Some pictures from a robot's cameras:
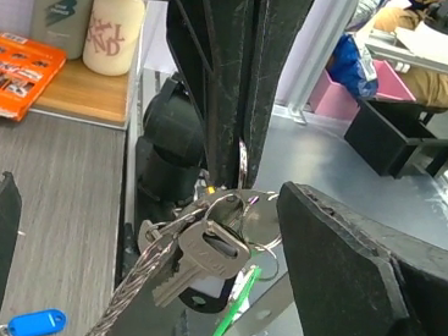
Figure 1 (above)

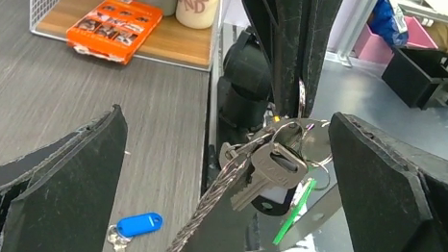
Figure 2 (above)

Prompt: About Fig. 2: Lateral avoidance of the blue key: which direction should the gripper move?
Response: Right.

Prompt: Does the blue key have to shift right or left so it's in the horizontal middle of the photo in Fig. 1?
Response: Right.

